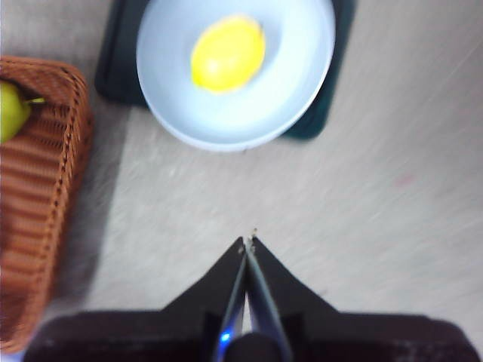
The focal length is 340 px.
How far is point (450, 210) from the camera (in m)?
0.318
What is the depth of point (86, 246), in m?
0.394
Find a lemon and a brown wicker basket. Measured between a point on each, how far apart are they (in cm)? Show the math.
Lemon: pixel (229, 50), depth ≈ 30.2 cm
Brown wicker basket: pixel (42, 161), depth ≈ 39.9 cm
Offset in the image plane ≈ 24.1 cm
Depth offset = 39.9 − 30.2 = 9.7 cm
Total distance = √(offset in the image plane² + depth offset²) = √(24.1² + 9.7²) = 26.0 cm
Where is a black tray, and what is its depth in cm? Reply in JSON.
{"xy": [116, 75], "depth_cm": 38.8}
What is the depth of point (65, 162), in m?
0.337
